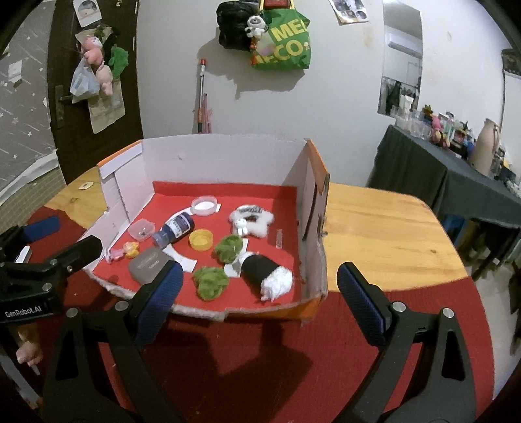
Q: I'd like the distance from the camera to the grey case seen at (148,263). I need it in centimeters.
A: ~18.9 centimeters
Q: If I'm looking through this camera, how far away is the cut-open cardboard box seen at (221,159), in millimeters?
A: ~303 millimeters
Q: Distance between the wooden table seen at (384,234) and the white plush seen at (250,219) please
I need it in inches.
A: ~8.3 inches
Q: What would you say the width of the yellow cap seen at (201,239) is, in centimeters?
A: ~3.2 centimeters
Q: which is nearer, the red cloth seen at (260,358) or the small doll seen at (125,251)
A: The red cloth
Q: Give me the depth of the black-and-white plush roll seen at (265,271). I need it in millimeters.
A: ~184 millimeters
